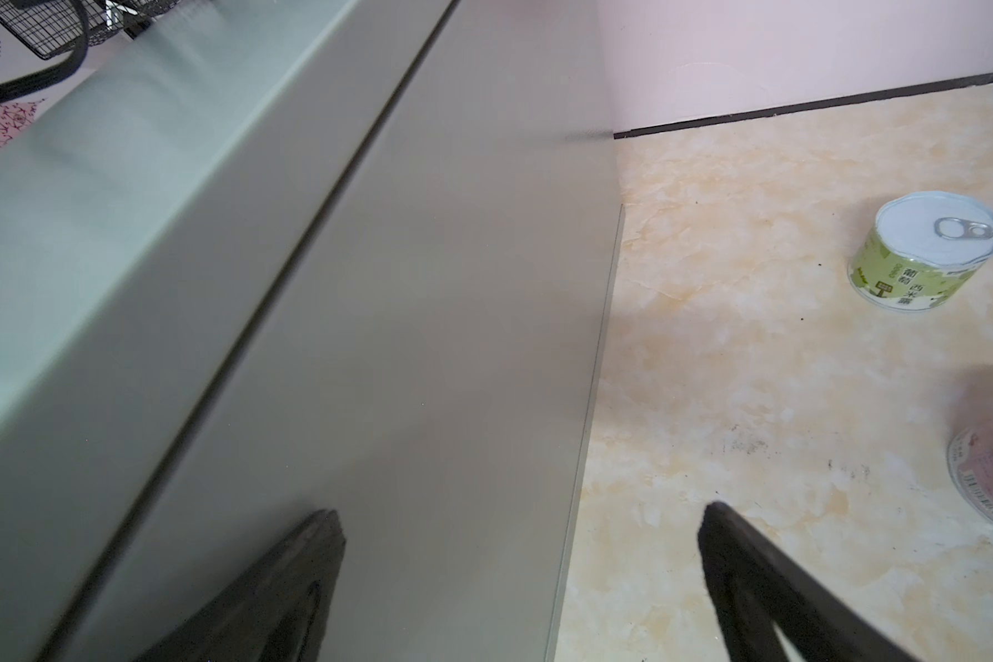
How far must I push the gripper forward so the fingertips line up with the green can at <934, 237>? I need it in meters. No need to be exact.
0.22 meters
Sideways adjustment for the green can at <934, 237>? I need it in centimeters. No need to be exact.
34 centimeters right
